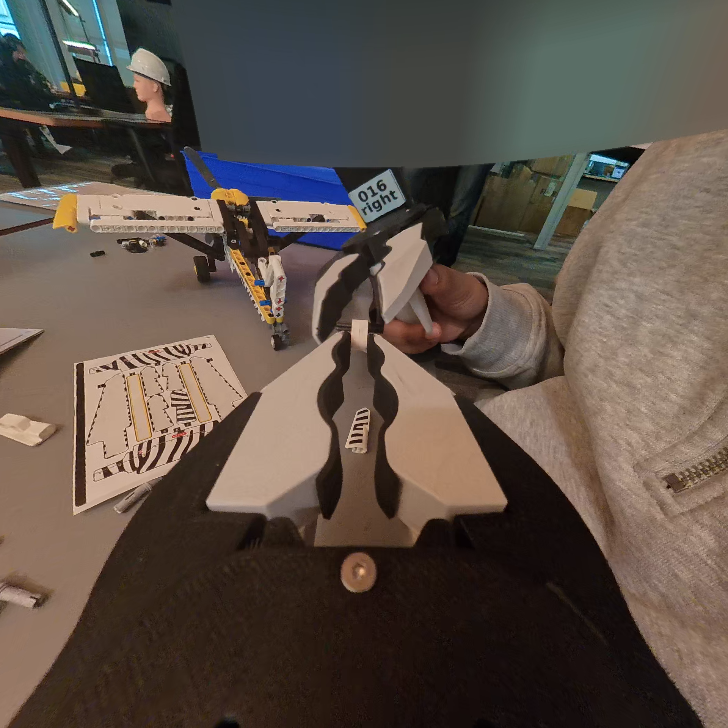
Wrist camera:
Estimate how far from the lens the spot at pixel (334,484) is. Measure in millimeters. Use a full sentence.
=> The depth of the spot at pixel (334,484) is 71 millimeters.
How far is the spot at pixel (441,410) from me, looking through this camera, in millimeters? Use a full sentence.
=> The spot at pixel (441,410) sits 89 millimeters from the camera.
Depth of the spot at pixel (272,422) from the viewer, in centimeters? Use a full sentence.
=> The depth of the spot at pixel (272,422) is 8.4 centimeters.
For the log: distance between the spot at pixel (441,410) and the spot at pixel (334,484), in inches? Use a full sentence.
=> A string stretched from the spot at pixel (441,410) to the spot at pixel (334,484) would measure 1.5 inches.
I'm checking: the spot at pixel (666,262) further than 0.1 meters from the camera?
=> Yes
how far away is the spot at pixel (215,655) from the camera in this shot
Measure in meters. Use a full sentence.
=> Looking through the camera, the spot at pixel (215,655) is about 0.041 meters away.
